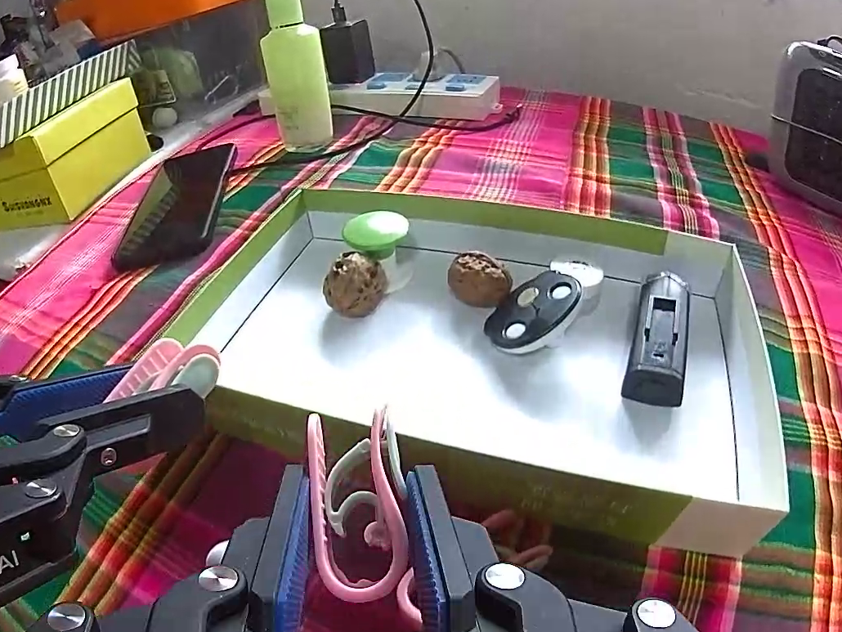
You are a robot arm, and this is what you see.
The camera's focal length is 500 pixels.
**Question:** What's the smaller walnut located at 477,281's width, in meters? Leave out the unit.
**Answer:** 0.029

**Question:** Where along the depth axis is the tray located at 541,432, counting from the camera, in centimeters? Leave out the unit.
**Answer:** 18.2

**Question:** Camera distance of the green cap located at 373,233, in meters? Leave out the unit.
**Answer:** 0.238

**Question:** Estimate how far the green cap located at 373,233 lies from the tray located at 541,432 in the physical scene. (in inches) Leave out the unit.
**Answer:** 4.8

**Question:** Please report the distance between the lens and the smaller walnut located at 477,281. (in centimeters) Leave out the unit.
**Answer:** 21.9

